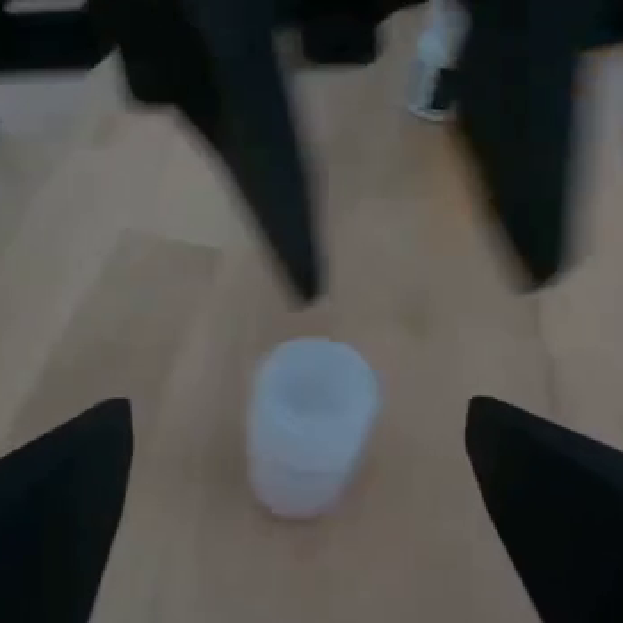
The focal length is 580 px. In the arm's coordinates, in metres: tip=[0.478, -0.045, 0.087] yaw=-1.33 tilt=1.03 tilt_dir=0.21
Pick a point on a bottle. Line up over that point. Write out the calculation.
Bottle: at (310, 428)
Where the gripper would land: (270, 568)
Error right in the picture ≈ 0.007 m
Error up in the picture ≈ 0.020 m
Picture right, in the arm's axes = (cos(yaw), sin(yaw)) = (cos(-1.33), sin(-1.33)) = (0.238, -0.971)
Picture up, in the arm's axes = (-sin(yaw), cos(yaw)) = (0.971, 0.238)
Move = error right * picture right + error up * picture up = 0.007 * (0.238, -0.971) + 0.020 * (0.971, 0.238) = (0.021, -0.002) m
Target = tip + move = (0.478, -0.045) + (0.021, -0.002) = (0.499, -0.047) m
Length of the move = sqrt(0.021^2 + (-0.002)^2) = 0.021 m
Lined up to begin with (within 0.02 m)? 0.021 >= 0.02, so no
